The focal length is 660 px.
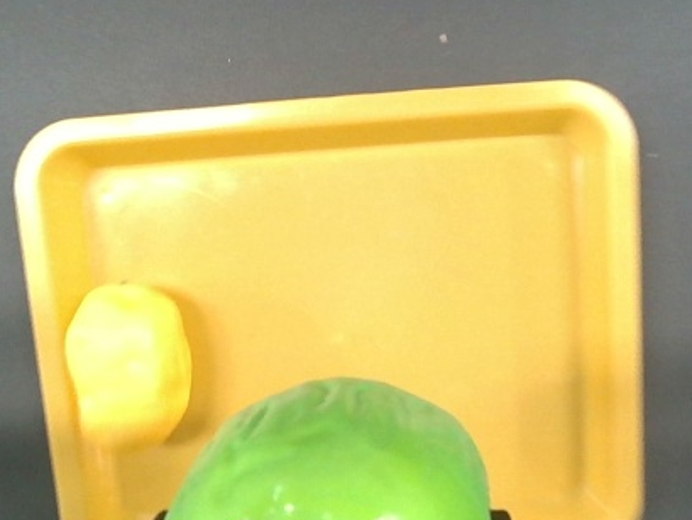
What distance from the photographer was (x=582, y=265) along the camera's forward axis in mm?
364

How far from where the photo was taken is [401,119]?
13.85 inches

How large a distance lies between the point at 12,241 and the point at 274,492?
0.333m

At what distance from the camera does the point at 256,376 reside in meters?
0.380

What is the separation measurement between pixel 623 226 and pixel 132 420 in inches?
10.91

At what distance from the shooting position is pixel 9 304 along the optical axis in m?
0.388

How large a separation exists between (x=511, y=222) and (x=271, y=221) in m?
0.135

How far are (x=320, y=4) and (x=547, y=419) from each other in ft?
0.873

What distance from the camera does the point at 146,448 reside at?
1.265 feet

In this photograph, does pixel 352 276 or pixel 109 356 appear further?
pixel 352 276

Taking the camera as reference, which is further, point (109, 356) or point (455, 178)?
point (455, 178)

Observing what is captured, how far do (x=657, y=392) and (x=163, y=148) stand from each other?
0.313 meters

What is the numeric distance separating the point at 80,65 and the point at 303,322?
19.1 centimetres

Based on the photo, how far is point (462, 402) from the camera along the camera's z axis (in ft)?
1.228

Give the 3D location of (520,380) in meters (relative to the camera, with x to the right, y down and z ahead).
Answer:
(0.101, 0.069, 0.371)

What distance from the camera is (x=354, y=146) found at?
0.371 meters

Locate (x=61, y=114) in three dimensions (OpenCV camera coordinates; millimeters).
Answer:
(-161, -82, 381)

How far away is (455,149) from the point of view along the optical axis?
369mm

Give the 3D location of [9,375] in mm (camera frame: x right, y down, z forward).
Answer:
(-201, 69, 390)

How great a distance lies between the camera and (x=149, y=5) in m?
0.376
